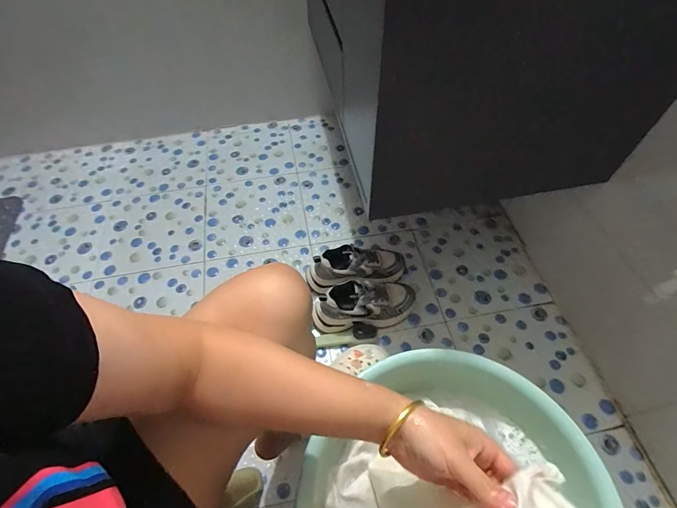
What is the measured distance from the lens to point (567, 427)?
16.67 inches

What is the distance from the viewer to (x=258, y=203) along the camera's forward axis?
112.4 cm

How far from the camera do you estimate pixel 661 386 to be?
695 millimetres

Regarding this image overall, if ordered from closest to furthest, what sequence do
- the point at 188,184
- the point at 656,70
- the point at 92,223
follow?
the point at 656,70 < the point at 92,223 < the point at 188,184

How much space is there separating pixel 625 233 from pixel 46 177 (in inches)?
67.32

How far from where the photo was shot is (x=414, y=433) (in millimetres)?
304

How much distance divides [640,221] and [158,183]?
140.2 cm

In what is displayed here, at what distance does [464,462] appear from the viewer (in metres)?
0.287

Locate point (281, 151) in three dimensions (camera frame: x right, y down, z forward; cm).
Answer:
(-20.1, -35.8, 126.8)

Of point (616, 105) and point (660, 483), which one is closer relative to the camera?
point (616, 105)

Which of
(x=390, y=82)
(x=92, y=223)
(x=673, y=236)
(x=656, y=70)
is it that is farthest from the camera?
(x=92, y=223)

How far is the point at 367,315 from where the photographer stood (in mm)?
845

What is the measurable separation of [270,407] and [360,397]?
3.04 inches

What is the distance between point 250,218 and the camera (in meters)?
1.085

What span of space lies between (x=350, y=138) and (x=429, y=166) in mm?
349

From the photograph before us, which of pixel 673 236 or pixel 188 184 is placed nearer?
pixel 673 236

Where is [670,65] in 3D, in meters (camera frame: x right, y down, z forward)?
(0.485, -0.275, 0.528)

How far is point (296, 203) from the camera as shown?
1129mm

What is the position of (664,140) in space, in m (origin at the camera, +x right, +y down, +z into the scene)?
(0.765, -0.267, 0.849)

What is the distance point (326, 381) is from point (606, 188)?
3.315ft

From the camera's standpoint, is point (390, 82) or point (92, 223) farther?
point (92, 223)

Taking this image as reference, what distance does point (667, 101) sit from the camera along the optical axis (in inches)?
22.55

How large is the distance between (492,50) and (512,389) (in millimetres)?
442
